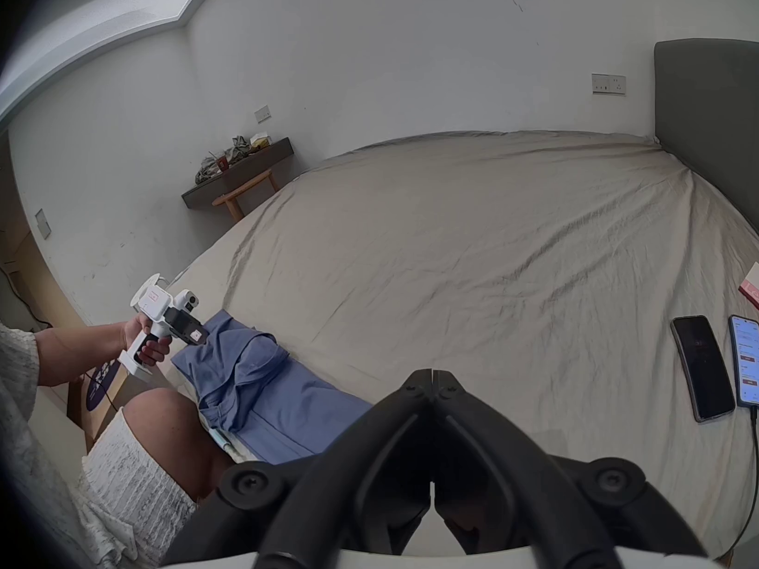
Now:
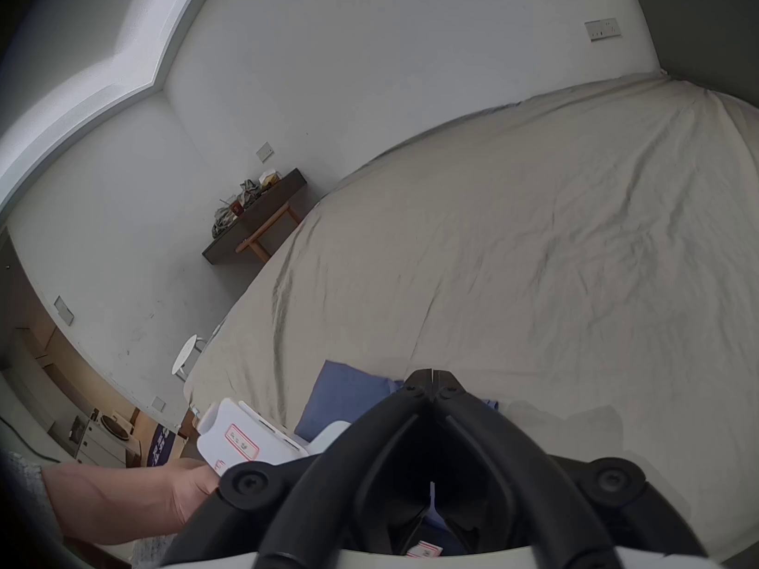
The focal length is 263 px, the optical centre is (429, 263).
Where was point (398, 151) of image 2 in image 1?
[381, 149]
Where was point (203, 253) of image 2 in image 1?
[183, 196]
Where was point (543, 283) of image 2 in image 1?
[417, 316]
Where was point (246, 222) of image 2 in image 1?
[228, 179]
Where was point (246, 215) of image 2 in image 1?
[230, 172]
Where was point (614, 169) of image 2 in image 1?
[535, 231]
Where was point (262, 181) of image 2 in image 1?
[252, 142]
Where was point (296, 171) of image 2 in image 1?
[287, 140]
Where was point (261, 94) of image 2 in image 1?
[273, 59]
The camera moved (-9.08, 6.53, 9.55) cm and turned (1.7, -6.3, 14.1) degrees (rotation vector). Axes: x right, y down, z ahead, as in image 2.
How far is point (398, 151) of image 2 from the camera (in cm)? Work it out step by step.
Same point in image 1: (381, 149)
Lens distortion: too large to triangulate
Depth by eye ≈ 133.9 cm
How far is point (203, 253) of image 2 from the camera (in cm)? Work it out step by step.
Same point in image 1: (183, 196)
Lens distortion: too large to triangulate
Depth by eye ≈ 165.3 cm
